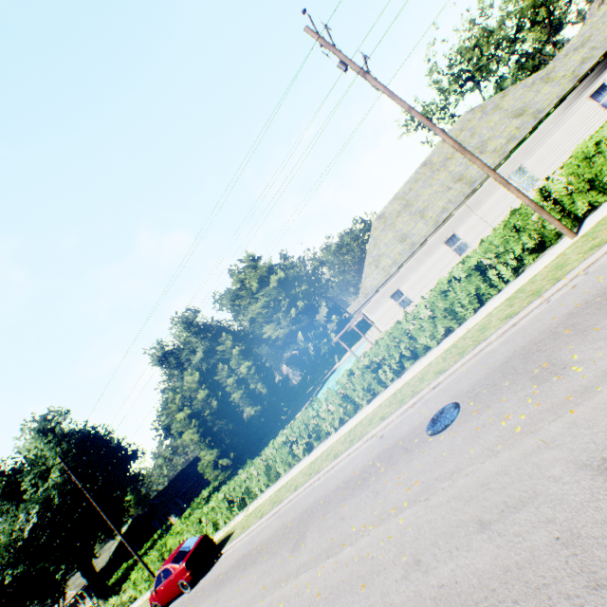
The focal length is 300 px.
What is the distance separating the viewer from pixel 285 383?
1859 inches

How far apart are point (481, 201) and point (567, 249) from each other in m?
11.1

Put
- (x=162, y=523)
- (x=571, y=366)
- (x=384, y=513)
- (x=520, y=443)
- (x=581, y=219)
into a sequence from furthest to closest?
(x=162, y=523), (x=581, y=219), (x=384, y=513), (x=571, y=366), (x=520, y=443)

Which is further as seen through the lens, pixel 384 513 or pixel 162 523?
pixel 162 523

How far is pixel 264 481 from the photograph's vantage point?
17.1 meters

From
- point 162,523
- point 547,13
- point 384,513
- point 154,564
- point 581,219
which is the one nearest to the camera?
point 384,513

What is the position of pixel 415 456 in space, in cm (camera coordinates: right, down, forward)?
(271, 369, 731)

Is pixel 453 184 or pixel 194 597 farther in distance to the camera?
pixel 453 184

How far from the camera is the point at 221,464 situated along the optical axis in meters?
33.9

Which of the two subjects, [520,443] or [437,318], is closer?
[520,443]

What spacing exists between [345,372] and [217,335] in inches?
1969

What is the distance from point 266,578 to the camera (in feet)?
28.8

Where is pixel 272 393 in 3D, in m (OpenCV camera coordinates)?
(-4.86, 14.13, 47.84)

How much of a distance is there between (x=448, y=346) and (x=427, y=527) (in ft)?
23.8

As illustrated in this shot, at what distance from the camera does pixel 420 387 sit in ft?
33.8

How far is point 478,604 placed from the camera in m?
3.60

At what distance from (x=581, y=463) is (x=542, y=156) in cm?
1989

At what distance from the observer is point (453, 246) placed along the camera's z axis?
2017 centimetres

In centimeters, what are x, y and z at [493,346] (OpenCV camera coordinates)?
(536, 122, 856)

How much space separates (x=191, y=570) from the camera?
46.3ft

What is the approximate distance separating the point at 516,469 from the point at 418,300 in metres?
17.5

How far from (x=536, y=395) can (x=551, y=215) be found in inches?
280

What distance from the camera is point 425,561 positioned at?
470 centimetres
